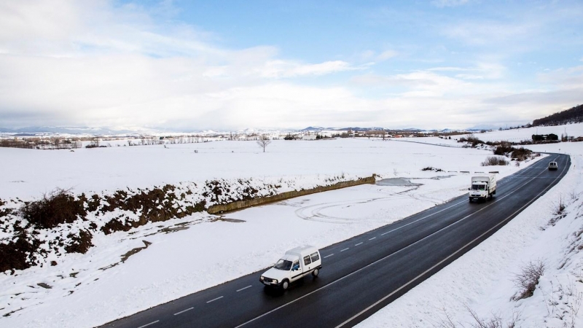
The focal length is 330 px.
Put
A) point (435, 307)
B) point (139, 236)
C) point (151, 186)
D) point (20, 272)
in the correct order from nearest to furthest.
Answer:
point (435, 307) → point (20, 272) → point (139, 236) → point (151, 186)

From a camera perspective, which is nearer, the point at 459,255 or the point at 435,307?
the point at 435,307

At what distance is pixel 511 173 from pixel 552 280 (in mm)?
64308

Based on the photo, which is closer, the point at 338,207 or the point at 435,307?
the point at 435,307

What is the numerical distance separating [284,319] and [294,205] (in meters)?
27.8

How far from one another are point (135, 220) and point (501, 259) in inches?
1173

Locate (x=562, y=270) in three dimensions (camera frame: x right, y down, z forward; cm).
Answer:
(1123, 440, 1356)

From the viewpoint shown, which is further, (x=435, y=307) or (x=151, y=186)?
(x=151, y=186)

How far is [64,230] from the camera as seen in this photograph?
82.0 feet

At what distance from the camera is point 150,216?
106ft

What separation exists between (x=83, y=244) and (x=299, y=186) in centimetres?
3079

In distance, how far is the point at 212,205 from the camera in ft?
126

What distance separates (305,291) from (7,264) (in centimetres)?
1872

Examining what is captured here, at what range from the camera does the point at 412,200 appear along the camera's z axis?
42.5 metres

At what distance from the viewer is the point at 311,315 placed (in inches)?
581

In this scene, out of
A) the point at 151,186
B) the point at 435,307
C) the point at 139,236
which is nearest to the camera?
the point at 435,307

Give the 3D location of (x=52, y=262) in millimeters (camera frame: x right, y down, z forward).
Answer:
(-16109, 6645, 22000)

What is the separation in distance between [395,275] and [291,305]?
22.3 ft

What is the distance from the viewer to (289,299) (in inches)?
649

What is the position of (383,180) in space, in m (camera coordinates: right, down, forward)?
(17.85, 3.18, 63.31)

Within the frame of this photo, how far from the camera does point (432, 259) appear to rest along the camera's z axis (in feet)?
69.4

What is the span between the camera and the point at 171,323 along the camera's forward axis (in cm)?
1454

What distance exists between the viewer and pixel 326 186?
53.6m
